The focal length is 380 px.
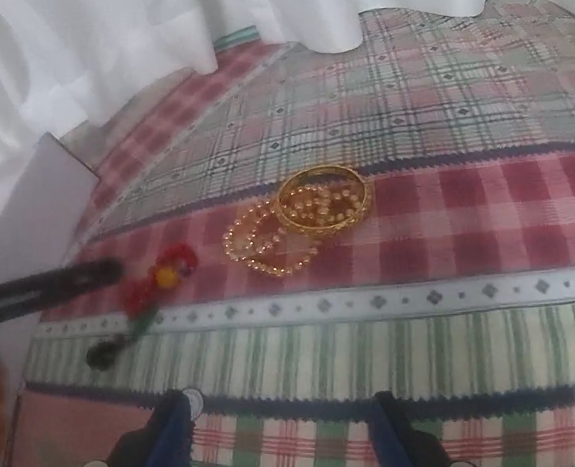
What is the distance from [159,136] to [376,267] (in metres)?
0.323

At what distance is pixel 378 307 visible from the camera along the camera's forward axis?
0.210 metres

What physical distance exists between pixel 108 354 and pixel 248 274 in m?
0.136

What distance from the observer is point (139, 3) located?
1.308 ft

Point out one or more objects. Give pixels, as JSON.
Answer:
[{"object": "red bracelet", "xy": [156, 284]}]

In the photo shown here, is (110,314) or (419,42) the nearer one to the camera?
(110,314)

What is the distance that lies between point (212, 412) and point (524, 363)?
18.7cm

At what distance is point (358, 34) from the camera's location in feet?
1.137

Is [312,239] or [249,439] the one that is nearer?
[249,439]

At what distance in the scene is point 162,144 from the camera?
41.1 centimetres

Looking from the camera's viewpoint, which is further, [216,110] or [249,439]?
[216,110]

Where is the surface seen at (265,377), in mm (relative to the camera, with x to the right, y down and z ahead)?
(-13, 86, 213)

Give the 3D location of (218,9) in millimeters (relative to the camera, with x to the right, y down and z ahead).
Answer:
(-91, -319, 452)

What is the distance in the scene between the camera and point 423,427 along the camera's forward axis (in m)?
0.164

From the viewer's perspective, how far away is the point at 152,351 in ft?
0.849

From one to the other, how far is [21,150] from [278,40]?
0.350 m

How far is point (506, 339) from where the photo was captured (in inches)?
6.65

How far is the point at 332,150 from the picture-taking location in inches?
11.54
